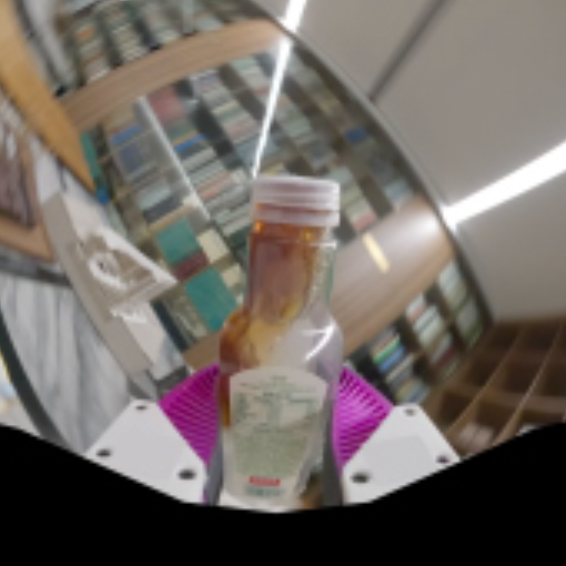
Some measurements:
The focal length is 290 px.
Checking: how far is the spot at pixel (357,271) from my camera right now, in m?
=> 2.398m, roughly.
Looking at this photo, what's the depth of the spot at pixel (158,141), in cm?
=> Roughly 215.1cm from the viewpoint.
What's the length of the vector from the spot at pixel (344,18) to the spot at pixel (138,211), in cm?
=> Around 286.2cm, point to point.
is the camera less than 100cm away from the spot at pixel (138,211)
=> no
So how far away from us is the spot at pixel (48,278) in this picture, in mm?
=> Depth: 498mm.
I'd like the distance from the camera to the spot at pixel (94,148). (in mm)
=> Somewhere near 2016mm.
